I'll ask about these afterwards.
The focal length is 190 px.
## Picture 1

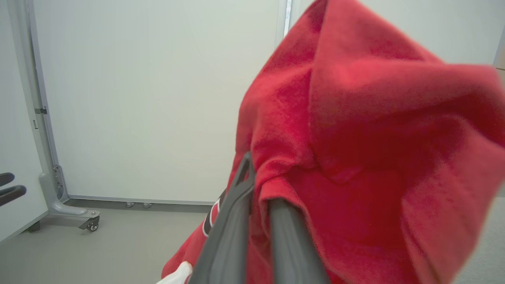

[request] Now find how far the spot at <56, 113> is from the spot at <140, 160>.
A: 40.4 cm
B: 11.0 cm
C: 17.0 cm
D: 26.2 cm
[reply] A: 40.4 cm
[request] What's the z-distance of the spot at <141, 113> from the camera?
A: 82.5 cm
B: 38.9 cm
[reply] A: 82.5 cm
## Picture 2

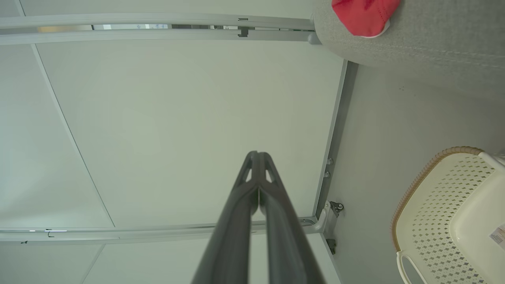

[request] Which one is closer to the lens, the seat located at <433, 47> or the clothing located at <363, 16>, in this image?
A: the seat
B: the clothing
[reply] A: the seat
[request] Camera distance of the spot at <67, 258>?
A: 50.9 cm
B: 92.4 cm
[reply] B: 92.4 cm
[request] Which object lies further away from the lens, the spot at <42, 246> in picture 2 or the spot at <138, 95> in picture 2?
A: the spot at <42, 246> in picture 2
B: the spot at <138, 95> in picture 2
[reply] A: the spot at <42, 246> in picture 2
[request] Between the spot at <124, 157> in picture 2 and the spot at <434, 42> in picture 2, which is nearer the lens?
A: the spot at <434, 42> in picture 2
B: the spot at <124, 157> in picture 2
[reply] A: the spot at <434, 42> in picture 2
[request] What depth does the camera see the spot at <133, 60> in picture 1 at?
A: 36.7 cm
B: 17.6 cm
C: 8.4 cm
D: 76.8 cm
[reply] D: 76.8 cm
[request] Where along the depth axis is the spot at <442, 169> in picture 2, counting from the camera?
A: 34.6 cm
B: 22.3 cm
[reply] A: 34.6 cm
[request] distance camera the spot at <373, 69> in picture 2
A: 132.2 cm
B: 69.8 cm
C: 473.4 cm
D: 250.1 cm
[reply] B: 69.8 cm
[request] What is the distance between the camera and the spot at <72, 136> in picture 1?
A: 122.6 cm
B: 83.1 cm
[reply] B: 83.1 cm
